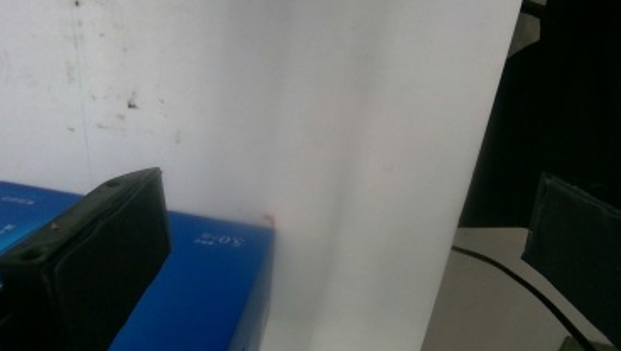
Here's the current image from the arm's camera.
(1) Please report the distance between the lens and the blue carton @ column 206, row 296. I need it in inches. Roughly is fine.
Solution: Somewhere near 9 in.
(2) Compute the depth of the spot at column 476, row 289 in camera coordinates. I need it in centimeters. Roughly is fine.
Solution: Roughly 108 cm.
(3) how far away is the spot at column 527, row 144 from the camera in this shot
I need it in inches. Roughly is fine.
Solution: 15 in from the camera.
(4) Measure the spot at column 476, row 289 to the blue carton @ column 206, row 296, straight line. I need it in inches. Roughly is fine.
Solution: The distance is about 42 in.
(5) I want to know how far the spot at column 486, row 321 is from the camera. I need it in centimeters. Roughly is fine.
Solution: Maybe 112 cm.
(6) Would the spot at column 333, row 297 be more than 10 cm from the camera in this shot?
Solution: yes
